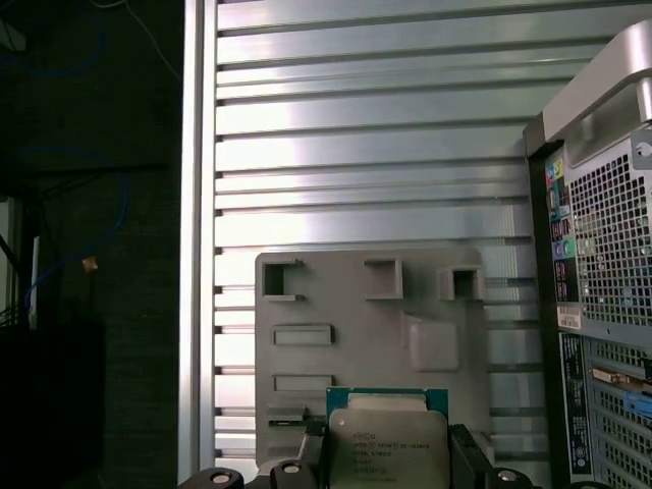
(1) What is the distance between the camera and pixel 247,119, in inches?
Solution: 17.1 in
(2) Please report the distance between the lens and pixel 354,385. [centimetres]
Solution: 38.3 cm
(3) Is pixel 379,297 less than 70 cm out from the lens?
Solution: yes
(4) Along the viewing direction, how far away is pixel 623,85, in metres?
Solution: 0.248 m
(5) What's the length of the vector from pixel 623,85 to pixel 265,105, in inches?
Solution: 12.4 in
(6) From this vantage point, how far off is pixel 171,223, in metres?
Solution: 1.344 m
